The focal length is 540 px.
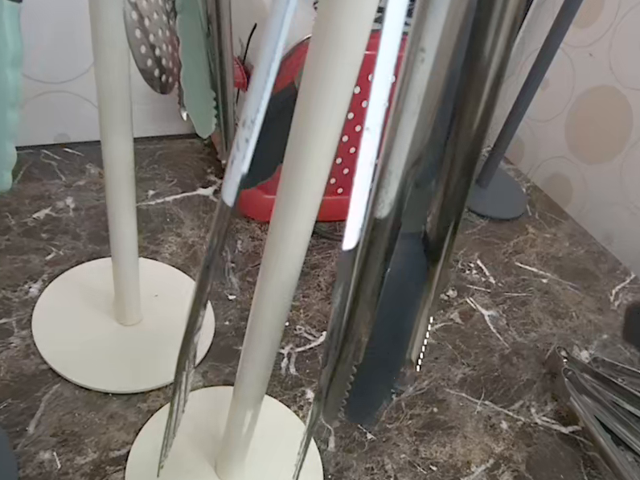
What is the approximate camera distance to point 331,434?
16.66 inches

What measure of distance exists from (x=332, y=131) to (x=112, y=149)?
199 millimetres

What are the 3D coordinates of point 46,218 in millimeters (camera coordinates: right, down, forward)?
(-252, -14, 529)

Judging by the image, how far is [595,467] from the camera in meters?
0.458

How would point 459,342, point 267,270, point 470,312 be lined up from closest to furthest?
1. point 267,270
2. point 459,342
3. point 470,312

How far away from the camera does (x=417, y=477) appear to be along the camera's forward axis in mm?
410

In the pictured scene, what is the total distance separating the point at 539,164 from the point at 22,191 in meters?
0.741

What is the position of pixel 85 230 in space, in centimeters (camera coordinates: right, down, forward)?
(-21.7, -0.4, 52.9)

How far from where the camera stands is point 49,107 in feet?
2.058

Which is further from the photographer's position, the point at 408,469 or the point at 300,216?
the point at 408,469

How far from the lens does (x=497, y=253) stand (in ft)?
2.194

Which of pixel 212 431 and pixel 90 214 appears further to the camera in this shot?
pixel 90 214

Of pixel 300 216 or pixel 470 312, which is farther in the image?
pixel 470 312

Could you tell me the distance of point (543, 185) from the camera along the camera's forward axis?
89.8cm

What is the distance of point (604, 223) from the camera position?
2.673ft

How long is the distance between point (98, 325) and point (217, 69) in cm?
22.8

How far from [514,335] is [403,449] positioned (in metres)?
0.207

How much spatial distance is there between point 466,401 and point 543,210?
39.1cm

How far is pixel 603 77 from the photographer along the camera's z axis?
0.798 m

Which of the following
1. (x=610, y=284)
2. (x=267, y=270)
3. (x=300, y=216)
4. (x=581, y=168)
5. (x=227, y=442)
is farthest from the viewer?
(x=581, y=168)

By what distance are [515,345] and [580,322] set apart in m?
0.114

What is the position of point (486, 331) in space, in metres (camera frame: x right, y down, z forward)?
(0.180, 0.093, 0.558)

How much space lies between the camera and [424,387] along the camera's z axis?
482mm
